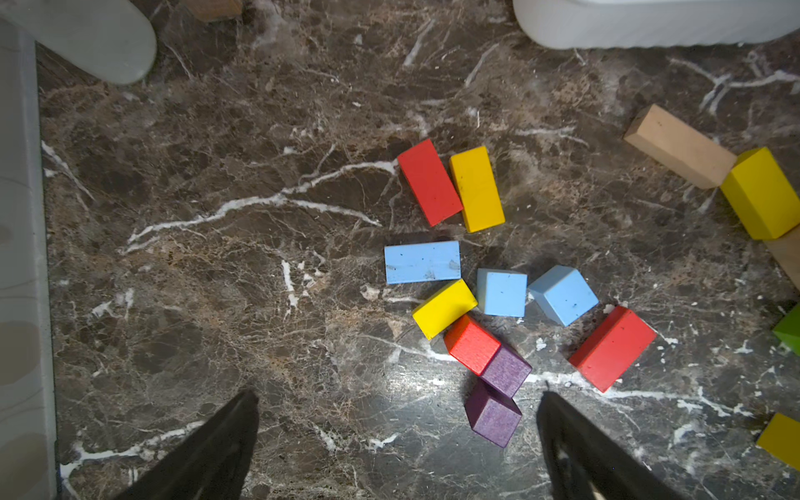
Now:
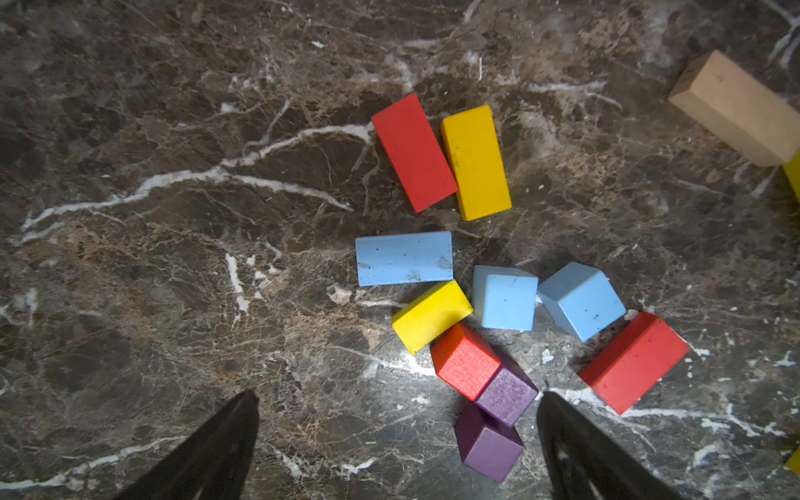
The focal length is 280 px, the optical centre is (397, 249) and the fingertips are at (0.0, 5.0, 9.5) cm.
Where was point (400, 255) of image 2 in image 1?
[419, 259]
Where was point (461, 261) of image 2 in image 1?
[467, 265]
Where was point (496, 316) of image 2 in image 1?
[494, 304]
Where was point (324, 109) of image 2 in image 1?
[361, 150]
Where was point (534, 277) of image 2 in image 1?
[524, 274]
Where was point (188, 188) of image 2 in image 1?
[256, 210]
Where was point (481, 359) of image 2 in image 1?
[485, 341]
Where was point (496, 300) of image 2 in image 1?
[494, 292]
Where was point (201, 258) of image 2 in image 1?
[262, 263]
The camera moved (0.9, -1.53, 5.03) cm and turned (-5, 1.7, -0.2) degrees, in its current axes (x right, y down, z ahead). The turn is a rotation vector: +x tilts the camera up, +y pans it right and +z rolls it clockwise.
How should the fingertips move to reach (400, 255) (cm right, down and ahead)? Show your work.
In image 1: (419, 259)
Lens distortion: small
With the camera's turn undone = (419, 259) rotated by (5, -1.7, 0.2) degrees = (411, 235)
Parallax in y = 235 - 255 = -20 px
Pixels from centre = 235 - 249 = -14 px
Depth = (focal length * move down - pixels from centre * move ahead) / parallax = (280 * (-1.53) - (-14) * 5.03) / (-20) = (-428.4 - (-70.42)) / (-20) = -357.98 / (-20) = 17.9 cm
Right of the camera = (x - centre x) * depth / focal length = (400 - 397) * 17.9 / 280 = 0.2 cm
Down from the camera = (y - centre y) * depth / focal length = (255 - 249) * 17.9 / 280 = 0.4 cm
From the fingertips = (right, down, depth) - fingertips = (0.2, 0.4, 17.9) - (0.0, 5.0, 9.5) = (0.2, -4.6, 8.4) cm
Would closing now pinch that exact spot? no
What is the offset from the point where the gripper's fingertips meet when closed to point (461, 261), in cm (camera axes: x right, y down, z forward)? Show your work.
In image 1: (467, 265)
Lens distortion: small
With the camera's turn undone = (467, 265) rotated by (5, -1.7, 0.2) degrees = (458, 241)
Parallax in y = 241 - 261 = -20 px
Pixels from centre = 241 - 249 = -8 px
Depth = (focal length * move down - pixels from centre * move ahead) / parallax = (280 * (-1.53) - (-8) * 5.03) / (-20) = (-428.4 - (-40.24)) / (-20) = -388.16 / (-20) = 19.4 cm
Right of the camera = (x - centre x) * depth / focal length = (461 - 397) * 19.4 / 280 = 4.4 cm
Down from the camera = (y - centre y) * depth / focal length = (261 - 249) * 19.4 / 280 = 0.8 cm
From the fingertips = (right, down, depth) - fingertips = (4.4, 0.8, 19.4) - (0.0, 5.0, 9.5) = (4.4, -4.2, 9.9) cm
Would closing now pinch that exact spot? no
